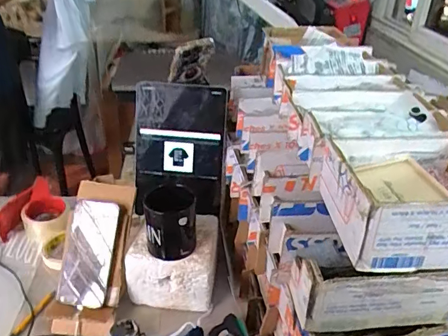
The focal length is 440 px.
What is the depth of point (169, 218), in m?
0.68
